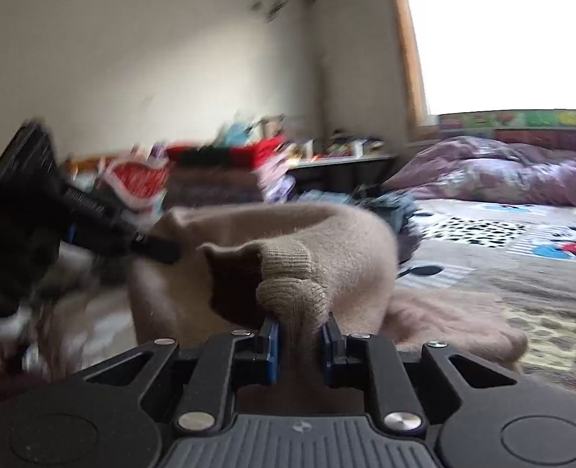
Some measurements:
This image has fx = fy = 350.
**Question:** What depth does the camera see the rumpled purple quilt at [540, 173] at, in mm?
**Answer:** 1191 mm

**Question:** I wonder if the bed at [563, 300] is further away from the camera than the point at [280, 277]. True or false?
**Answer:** true

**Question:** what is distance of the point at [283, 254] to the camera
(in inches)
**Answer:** 5.7 in

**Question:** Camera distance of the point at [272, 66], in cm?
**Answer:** 230.5 cm

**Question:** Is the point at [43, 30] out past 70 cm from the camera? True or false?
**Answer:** true

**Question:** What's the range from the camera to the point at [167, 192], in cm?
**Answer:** 69.6 cm

